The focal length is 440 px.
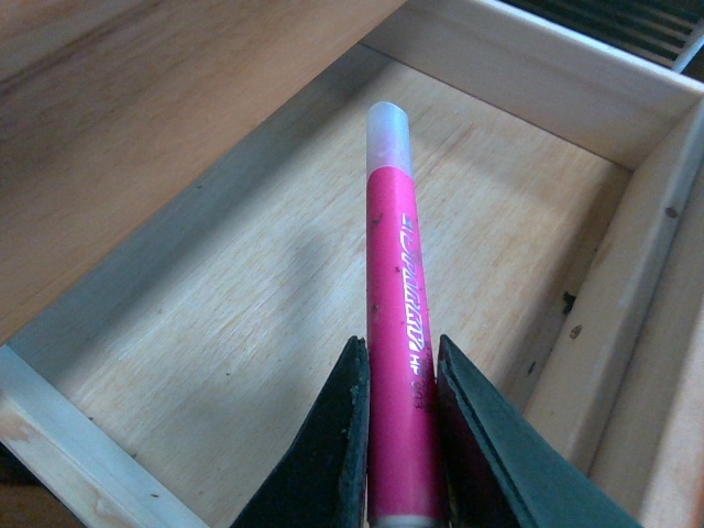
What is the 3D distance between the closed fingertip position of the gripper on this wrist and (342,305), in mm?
159

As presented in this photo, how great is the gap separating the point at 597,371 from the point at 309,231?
0.600ft

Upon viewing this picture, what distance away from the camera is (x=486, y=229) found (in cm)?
28.6

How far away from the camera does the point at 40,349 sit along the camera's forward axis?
0.232m

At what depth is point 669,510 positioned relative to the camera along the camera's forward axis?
111 mm

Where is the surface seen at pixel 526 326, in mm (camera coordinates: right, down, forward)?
(101, 32, 253)

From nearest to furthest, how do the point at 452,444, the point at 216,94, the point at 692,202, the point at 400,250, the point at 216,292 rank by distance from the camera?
the point at 452,444 < the point at 400,250 < the point at 216,94 < the point at 692,202 < the point at 216,292

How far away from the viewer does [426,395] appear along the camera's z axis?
0.088 meters

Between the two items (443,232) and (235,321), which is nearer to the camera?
(235,321)

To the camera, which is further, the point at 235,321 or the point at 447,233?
the point at 447,233

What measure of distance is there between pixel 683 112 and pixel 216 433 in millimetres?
328

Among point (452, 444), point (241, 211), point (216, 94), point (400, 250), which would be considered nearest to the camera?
point (452, 444)

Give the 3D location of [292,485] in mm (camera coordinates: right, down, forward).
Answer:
(-8, 30, 62)

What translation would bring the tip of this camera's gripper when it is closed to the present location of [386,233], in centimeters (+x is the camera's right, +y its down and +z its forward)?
(0.0, -3.1, 1.5)

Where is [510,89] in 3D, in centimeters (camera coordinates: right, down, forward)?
(11.8, -13.4, 32.4)

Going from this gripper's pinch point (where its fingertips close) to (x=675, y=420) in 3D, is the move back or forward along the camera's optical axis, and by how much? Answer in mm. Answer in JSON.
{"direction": "forward", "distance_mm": 21}

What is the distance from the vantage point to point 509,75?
12.49 inches

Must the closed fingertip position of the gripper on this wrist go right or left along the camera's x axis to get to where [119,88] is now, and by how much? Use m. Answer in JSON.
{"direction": "left", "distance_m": 0.067}

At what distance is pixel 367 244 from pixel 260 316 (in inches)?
5.89

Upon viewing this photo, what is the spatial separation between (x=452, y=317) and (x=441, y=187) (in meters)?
0.098

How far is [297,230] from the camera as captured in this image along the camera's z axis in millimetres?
288

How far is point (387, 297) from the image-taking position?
0.104 meters

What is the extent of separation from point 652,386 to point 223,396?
0.189 meters

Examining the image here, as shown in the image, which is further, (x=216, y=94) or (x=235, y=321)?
(x=235, y=321)

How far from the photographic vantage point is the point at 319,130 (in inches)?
13.08

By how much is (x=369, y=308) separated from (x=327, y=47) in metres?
0.123

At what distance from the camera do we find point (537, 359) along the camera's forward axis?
242mm
